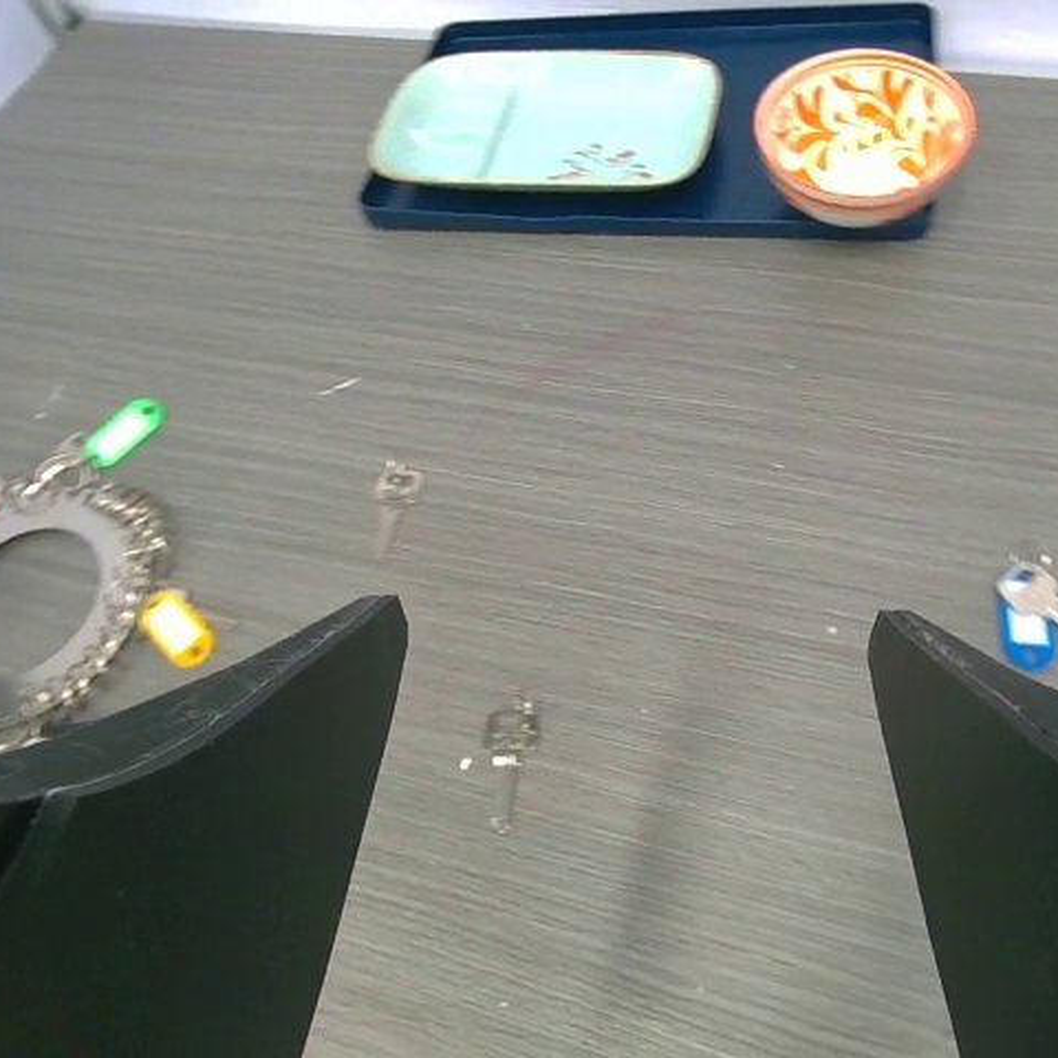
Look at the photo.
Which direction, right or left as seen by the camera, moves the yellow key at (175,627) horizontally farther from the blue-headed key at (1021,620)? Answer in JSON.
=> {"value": "left"}
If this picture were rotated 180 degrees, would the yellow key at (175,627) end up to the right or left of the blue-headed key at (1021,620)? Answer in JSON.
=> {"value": "right"}
